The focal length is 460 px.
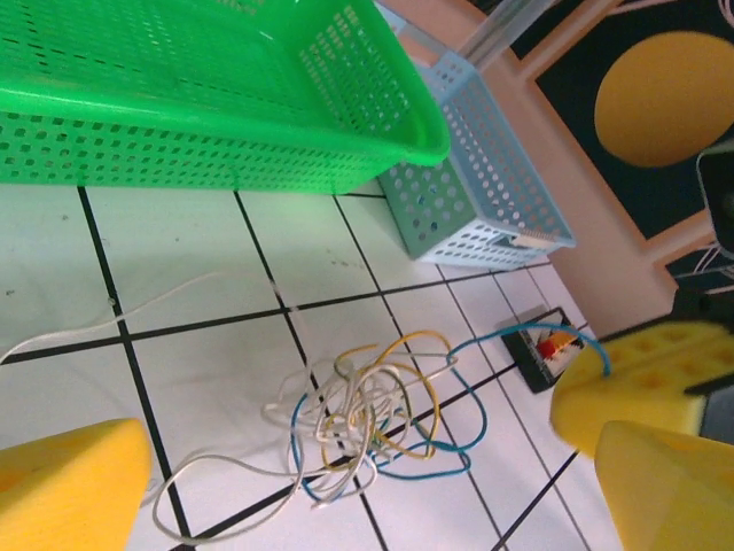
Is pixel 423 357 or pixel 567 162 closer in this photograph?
pixel 423 357

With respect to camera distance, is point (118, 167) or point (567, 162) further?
point (567, 162)

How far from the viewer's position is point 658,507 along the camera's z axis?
0.250 ft

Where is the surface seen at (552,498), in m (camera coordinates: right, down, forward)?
(0.159, 0.187, 0.381)

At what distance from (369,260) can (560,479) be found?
26.0 centimetres

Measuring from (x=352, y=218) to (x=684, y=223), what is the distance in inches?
19.55

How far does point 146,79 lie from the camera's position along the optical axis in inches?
12.45

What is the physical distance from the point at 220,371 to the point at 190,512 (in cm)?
7.1

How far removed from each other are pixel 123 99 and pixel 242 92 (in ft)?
0.75

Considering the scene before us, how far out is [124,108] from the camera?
171 millimetres

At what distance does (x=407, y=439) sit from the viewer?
311mm

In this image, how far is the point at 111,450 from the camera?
81mm

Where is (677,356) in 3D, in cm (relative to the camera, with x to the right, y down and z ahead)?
(10.3, 2.6, 14.8)

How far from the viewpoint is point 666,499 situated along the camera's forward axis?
2.92 inches

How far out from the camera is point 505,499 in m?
0.34

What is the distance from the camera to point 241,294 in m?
0.28

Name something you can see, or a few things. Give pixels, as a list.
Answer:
- loose white strand (130, 313)

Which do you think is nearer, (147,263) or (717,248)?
(147,263)
